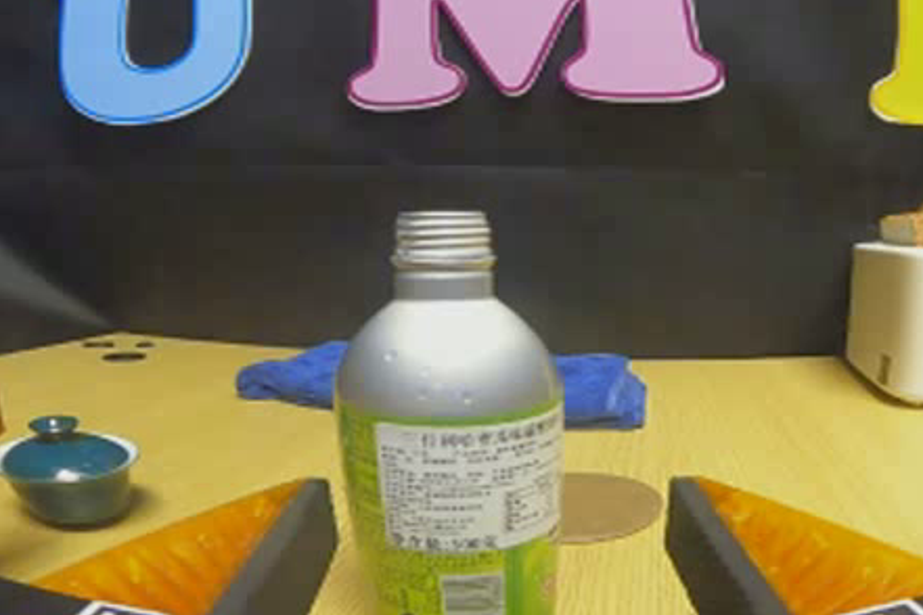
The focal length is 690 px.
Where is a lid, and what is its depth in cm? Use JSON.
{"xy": [65, 454], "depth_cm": 31.2}
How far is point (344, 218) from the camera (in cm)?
73.5
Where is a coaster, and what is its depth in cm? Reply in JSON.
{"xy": [614, 507], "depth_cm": 35.7}
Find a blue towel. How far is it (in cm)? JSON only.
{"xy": [605, 392], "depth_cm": 52.1}
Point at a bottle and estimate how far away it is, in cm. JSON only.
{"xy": [446, 392], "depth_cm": 18.5}
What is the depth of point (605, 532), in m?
0.326
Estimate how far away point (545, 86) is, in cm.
65.9
